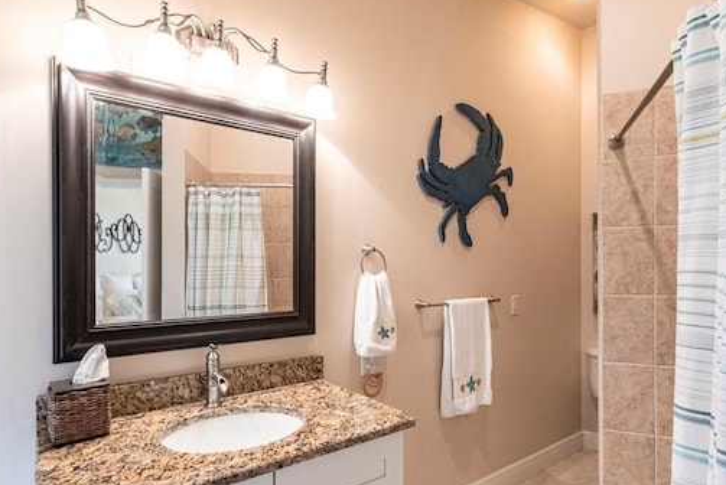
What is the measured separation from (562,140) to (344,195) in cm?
178

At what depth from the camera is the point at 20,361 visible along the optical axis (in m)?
1.25

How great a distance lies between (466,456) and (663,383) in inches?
42.6

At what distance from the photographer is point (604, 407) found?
1.82 m

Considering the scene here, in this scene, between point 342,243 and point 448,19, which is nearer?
point 342,243

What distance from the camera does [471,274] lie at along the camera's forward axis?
96.7 inches

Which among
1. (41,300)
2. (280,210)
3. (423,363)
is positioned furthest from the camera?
(423,363)

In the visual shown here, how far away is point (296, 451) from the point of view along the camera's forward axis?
1.13 meters

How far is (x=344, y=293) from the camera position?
1.95 metres

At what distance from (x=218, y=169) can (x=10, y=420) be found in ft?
3.27

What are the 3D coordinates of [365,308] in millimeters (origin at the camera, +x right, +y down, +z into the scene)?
(10, 284, 1908)

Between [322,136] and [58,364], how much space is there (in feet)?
4.10

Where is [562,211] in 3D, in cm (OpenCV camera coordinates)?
(130, -20, 299)

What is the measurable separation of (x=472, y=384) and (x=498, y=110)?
5.04 ft

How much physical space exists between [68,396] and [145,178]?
0.70 meters

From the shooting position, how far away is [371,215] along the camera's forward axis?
2.06 metres

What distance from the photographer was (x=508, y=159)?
2660mm

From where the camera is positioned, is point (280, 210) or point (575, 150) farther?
point (575, 150)

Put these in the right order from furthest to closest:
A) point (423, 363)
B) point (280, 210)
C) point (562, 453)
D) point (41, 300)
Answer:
point (562, 453), point (423, 363), point (280, 210), point (41, 300)

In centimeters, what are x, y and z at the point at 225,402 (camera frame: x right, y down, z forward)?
(-47, 55, 151)

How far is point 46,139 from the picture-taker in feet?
4.31

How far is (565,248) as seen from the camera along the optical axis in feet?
9.89

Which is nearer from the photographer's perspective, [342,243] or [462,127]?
[342,243]
